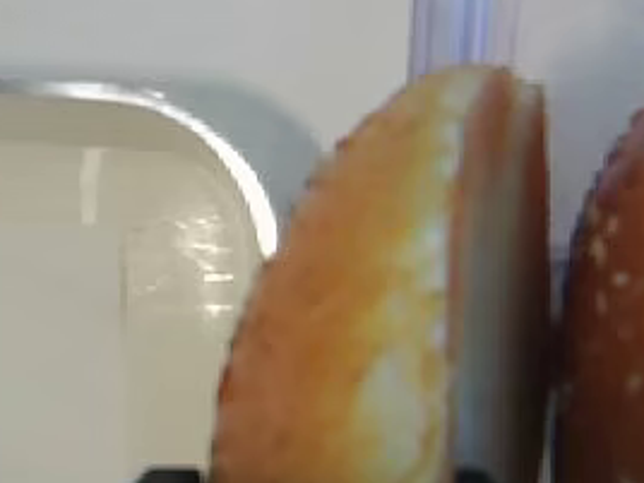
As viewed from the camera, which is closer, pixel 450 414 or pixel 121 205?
pixel 450 414

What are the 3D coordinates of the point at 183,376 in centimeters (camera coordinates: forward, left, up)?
(22.4, 2.7, -2.6)

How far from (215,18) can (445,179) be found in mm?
121

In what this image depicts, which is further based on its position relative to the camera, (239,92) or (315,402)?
(239,92)

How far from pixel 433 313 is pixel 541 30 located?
118 millimetres

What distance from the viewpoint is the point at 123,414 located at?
227 millimetres

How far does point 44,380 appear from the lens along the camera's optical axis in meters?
0.229

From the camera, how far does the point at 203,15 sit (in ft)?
0.729

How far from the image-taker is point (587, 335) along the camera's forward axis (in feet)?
0.450

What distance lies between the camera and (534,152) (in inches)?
5.63

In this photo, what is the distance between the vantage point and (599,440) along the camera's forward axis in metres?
0.133

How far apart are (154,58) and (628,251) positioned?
0.118m

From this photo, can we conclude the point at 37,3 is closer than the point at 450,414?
No

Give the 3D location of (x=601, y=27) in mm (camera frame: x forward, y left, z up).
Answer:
(207, -49, 37)

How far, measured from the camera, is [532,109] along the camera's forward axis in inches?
5.53

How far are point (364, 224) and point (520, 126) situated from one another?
35 millimetres

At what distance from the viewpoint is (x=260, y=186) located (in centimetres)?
22.0

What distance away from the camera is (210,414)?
22.4cm

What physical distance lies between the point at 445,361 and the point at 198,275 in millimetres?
124

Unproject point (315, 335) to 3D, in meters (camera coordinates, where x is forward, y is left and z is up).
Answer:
(0.105, 0.001, -0.008)

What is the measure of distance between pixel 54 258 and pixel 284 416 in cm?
13.3
